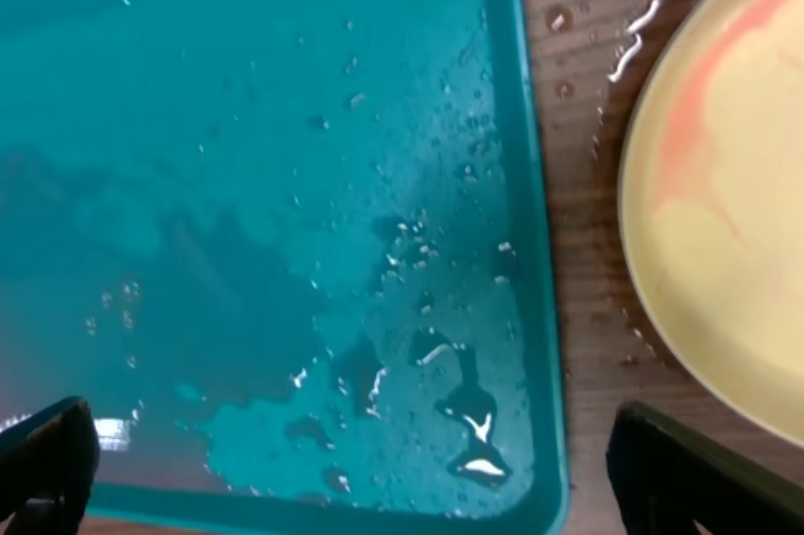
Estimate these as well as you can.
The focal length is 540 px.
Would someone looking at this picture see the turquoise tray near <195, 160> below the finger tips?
no
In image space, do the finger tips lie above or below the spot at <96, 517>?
above
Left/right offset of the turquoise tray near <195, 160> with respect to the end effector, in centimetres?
7.9cm to the left
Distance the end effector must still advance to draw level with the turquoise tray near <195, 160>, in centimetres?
around 18.7cm
